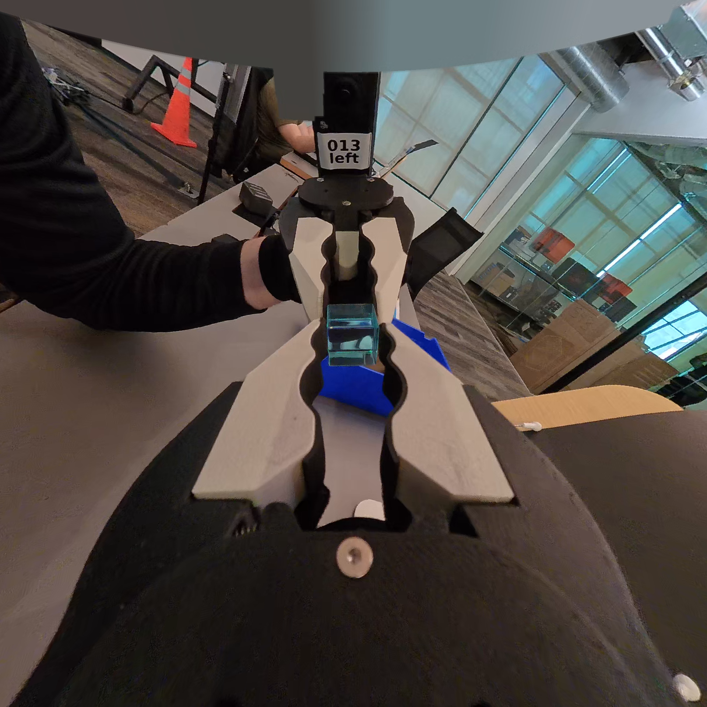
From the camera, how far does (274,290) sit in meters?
0.316

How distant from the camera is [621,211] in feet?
14.691

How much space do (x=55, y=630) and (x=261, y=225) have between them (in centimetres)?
94.5

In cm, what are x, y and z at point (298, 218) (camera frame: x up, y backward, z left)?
(9.5, -20.8, 3.8)

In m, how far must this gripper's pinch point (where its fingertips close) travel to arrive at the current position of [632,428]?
0.334

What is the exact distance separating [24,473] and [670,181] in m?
6.527

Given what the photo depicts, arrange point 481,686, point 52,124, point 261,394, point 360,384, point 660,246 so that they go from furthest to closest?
1. point 660,246
2. point 360,384
3. point 52,124
4. point 261,394
5. point 481,686

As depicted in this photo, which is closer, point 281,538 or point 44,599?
point 281,538

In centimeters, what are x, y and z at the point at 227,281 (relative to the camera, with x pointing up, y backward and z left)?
(7.8, -32.2, 13.7)

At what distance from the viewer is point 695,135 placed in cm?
260.9

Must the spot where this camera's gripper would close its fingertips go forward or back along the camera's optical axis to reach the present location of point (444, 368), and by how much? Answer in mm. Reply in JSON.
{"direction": "back", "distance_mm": 52}

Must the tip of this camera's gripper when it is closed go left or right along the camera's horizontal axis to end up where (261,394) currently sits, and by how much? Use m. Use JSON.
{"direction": "left", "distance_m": 0.028}

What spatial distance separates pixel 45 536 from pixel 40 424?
108 mm

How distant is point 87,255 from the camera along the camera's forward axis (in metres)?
0.306

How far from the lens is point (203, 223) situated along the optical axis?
749mm

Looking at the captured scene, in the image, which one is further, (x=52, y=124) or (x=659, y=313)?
(x=659, y=313)

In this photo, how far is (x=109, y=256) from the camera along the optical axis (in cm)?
32.0

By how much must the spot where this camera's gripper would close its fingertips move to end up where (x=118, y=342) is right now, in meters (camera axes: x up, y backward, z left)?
(0.000, -0.241, 0.312)

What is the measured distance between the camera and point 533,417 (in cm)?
34.3

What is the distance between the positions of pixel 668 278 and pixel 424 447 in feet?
20.733

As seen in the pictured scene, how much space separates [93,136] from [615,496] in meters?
3.367

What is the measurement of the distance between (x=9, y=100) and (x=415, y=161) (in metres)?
5.241

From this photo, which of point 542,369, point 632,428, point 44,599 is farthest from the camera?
point 542,369

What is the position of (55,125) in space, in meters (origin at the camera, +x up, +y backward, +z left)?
(0.191, -0.248, 0.249)

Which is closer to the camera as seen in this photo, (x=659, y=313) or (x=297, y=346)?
(x=297, y=346)

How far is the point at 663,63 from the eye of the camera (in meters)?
2.631

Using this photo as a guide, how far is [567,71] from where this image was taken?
348.7 centimetres
